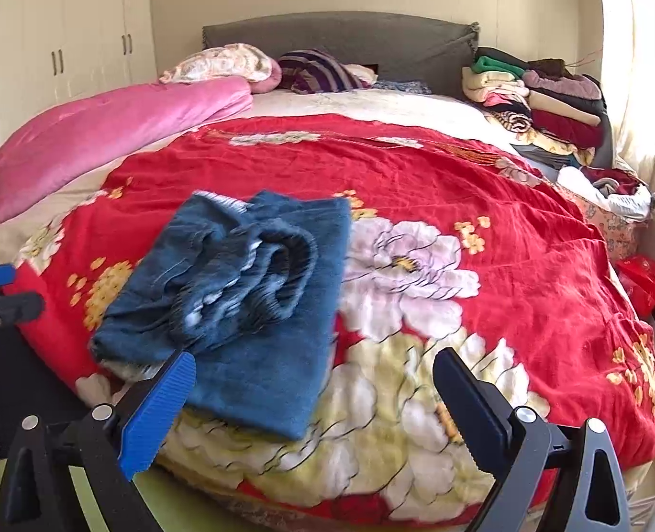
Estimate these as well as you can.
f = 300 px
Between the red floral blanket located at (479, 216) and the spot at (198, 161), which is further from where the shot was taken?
The spot at (198, 161)
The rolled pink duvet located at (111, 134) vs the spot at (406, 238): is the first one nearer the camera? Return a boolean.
False
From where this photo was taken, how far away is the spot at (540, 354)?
Approximately 19.5 centimeters
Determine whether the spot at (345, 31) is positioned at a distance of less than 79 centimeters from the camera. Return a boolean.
False
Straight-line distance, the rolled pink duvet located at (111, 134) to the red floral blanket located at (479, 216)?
Approximately 91.2 centimeters
